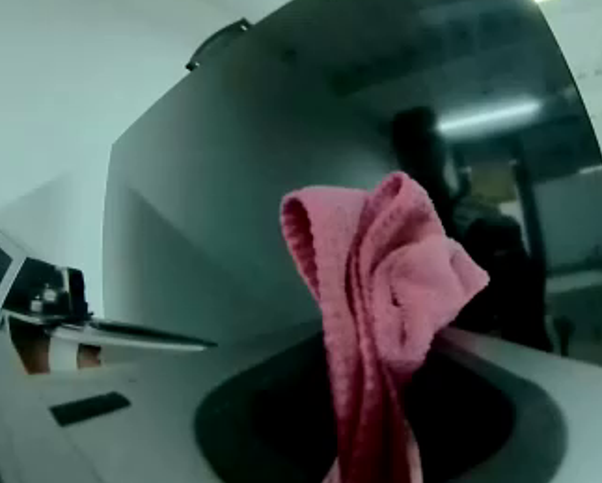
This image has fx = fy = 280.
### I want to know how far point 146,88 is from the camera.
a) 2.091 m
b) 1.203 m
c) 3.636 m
b

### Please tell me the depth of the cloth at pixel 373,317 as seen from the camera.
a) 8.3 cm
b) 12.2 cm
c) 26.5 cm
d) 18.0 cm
a

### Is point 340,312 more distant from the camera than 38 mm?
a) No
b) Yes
b

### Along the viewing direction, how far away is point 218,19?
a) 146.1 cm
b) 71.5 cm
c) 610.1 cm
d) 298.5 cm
a

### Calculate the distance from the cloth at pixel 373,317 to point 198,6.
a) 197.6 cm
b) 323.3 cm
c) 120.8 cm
a

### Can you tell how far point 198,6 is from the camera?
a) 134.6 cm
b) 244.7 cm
a

